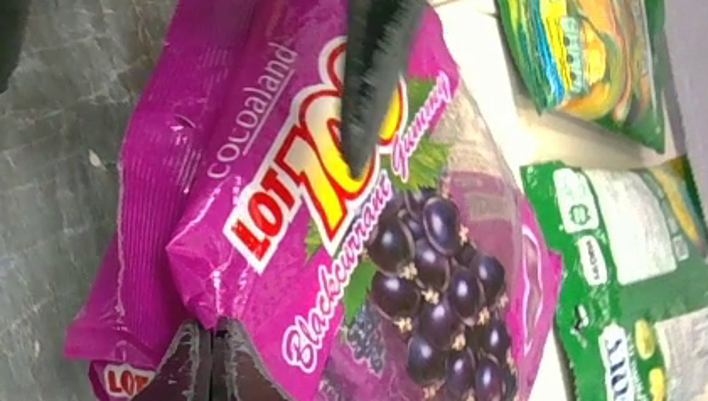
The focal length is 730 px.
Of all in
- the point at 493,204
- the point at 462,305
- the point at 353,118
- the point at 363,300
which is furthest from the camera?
the point at 493,204

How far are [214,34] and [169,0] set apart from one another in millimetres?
83

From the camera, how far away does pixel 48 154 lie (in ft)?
0.641

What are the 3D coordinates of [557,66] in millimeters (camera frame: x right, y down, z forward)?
(88, -59, 351)

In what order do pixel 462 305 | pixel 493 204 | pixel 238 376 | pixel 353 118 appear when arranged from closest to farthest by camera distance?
pixel 238 376 → pixel 353 118 → pixel 462 305 → pixel 493 204

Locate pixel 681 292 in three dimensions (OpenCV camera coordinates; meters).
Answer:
(0.161, 0.047, 0.397)

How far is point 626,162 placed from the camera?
1.401 feet

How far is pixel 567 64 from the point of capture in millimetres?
353

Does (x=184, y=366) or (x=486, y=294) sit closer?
(x=184, y=366)

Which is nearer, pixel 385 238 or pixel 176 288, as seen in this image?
pixel 176 288

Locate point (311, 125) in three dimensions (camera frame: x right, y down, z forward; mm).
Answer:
(-10, -17, 167)

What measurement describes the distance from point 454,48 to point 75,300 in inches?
8.05

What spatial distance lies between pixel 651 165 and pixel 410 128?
29.4 cm

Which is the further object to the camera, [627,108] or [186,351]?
[627,108]

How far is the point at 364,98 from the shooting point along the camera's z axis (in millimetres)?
132

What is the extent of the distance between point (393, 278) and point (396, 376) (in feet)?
0.078

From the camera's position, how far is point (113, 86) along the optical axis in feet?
0.716

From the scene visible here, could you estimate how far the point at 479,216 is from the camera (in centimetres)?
21.3

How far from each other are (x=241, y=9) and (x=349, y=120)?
5.7 cm

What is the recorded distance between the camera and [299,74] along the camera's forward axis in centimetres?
16.9

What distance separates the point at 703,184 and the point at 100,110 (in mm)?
549

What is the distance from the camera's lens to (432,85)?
0.670ft

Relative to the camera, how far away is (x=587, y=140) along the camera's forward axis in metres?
0.405
